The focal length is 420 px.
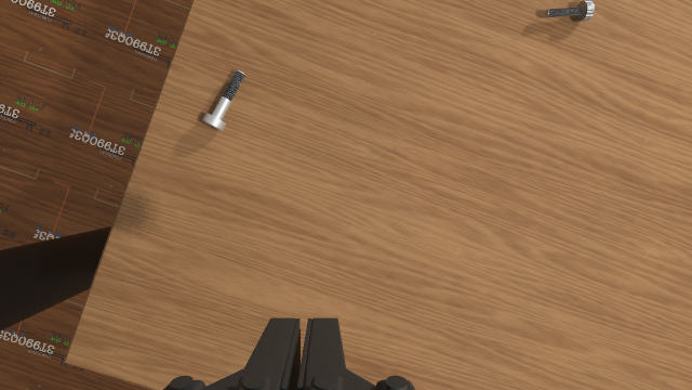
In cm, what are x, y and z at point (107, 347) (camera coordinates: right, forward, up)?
(-17.1, 30.2, -10.9)

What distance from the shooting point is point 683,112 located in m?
0.33

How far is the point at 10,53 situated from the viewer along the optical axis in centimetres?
95.9

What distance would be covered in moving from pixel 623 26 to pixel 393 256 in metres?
0.25

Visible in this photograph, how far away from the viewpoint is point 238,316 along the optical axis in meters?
0.31

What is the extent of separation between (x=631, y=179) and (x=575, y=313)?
0.11m

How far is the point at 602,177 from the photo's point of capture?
32.9 cm

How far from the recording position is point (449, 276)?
1.054 feet

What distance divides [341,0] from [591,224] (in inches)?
10.15

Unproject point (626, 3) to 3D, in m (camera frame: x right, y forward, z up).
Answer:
(0.218, 0.327, 0.148)

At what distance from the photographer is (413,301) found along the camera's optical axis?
31.9 centimetres

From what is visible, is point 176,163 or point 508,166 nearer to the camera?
point 176,163

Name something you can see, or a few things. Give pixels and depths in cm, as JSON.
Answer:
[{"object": "bolt", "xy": [225, 102], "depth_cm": 29.3}]

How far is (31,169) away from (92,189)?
14.0 cm

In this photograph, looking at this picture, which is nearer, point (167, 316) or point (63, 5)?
point (167, 316)

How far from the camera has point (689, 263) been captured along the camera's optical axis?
1.106 ft

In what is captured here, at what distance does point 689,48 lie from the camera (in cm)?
33.2

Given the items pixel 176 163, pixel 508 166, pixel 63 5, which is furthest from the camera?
pixel 63 5
